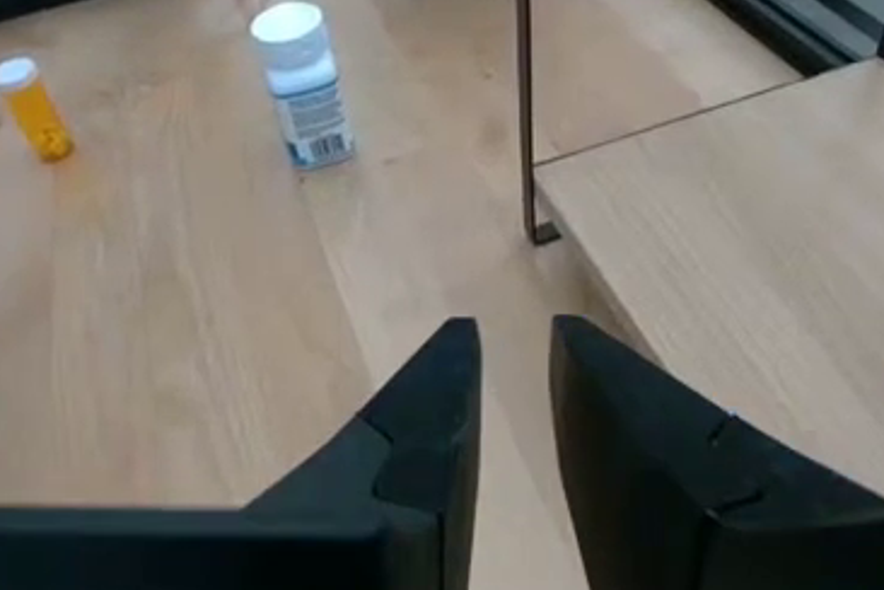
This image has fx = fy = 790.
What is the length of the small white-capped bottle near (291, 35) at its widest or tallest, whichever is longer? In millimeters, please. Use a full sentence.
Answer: The length of the small white-capped bottle near (291, 35) is about 91 mm.
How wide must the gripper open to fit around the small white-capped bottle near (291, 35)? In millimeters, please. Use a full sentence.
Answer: Measured across, the small white-capped bottle near (291, 35) comes to 36 mm.
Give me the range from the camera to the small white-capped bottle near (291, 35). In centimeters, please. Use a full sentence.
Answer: The small white-capped bottle near (291, 35) appears at a camera distance of 40 cm.
